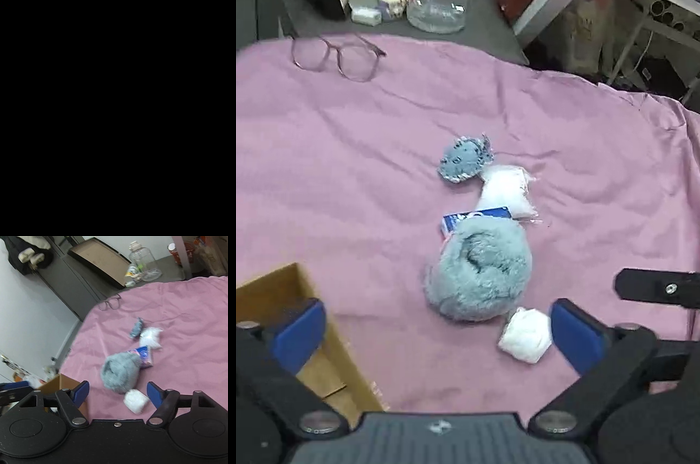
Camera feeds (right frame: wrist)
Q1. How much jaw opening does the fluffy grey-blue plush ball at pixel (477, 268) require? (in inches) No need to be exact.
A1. Somewhere near 3 in.

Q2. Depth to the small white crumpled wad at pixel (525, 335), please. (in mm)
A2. Maybe 328 mm.

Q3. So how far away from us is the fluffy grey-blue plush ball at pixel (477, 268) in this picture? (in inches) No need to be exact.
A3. Somewhere near 13 in.

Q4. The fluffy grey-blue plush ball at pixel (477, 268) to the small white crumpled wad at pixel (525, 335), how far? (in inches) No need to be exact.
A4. Somewhere around 3 in.

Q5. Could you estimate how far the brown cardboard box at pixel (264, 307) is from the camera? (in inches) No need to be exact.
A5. About 11 in from the camera.

